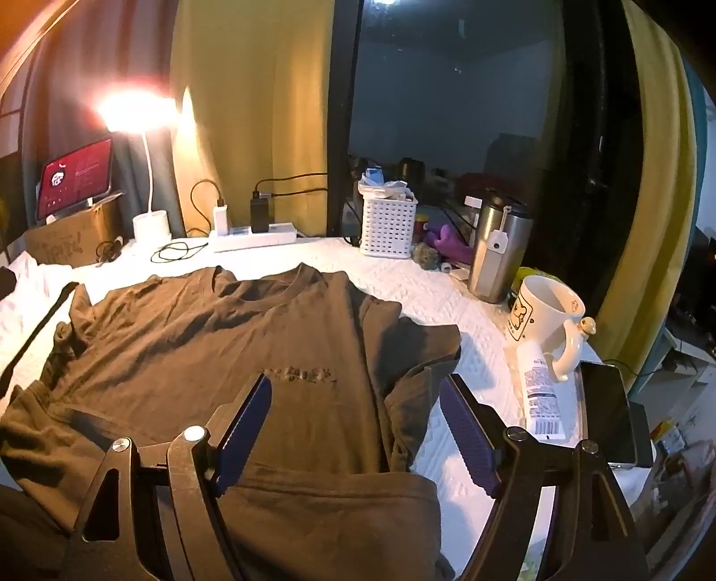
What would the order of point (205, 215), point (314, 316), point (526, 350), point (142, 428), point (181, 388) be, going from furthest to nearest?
point (205, 215) > point (314, 316) > point (526, 350) > point (181, 388) > point (142, 428)

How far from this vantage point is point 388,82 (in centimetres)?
47.2

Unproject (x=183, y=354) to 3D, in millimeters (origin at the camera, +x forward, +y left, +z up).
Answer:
(282, 204, -58)

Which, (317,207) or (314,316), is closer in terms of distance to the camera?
(314,316)

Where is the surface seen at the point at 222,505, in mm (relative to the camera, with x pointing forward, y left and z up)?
(153, 101, -151)

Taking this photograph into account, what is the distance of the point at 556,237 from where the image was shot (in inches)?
30.23

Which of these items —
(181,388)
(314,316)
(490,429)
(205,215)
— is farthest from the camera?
(205,215)

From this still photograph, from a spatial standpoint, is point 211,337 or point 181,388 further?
point 211,337

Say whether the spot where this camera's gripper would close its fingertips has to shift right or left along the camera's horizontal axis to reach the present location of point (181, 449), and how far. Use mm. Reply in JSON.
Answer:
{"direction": "left", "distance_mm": 50}

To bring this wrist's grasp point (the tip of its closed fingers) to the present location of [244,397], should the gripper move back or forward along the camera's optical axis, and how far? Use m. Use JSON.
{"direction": "back", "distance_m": 0.038}

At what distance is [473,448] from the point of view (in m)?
0.08

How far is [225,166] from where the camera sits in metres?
0.49

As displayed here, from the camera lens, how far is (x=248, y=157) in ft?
1.65

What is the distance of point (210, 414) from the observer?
22.4cm

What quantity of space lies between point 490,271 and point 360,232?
0.31 meters

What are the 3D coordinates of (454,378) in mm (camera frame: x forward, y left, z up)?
(104, -39, -29)

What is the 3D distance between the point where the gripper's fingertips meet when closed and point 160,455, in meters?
0.09

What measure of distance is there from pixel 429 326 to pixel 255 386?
292 millimetres

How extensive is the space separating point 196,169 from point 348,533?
0.65 m

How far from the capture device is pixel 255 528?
0.469 ft

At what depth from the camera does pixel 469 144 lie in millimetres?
630

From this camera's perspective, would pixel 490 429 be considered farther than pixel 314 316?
No

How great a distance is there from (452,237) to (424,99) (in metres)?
0.37

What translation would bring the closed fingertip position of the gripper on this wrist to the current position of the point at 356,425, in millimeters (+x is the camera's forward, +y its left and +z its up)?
(99, 1, -68)

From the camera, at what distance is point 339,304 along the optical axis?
36.9 centimetres

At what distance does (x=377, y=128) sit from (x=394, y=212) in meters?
0.23

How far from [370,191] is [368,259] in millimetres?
128
